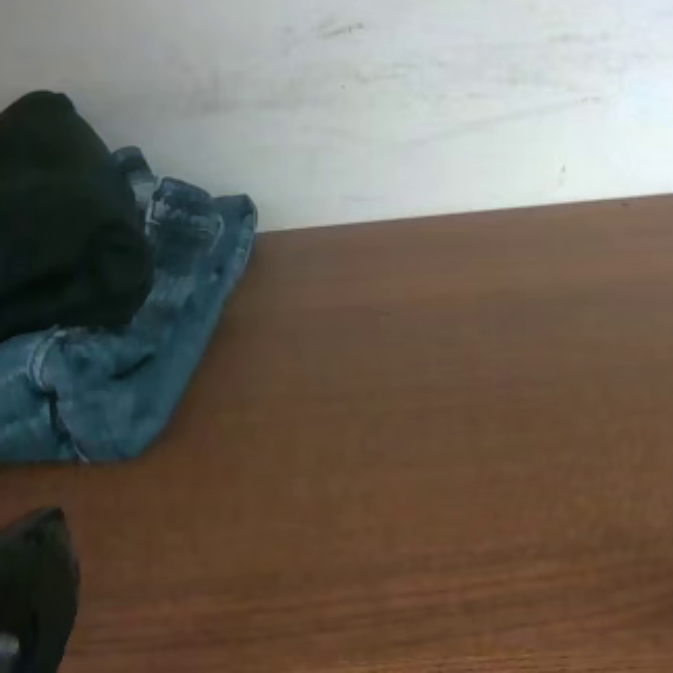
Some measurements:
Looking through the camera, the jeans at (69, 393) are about 33.9 cm away.
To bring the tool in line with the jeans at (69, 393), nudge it left.
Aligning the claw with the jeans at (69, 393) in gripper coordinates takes 17.0 cm to the left and 11.9 cm down.
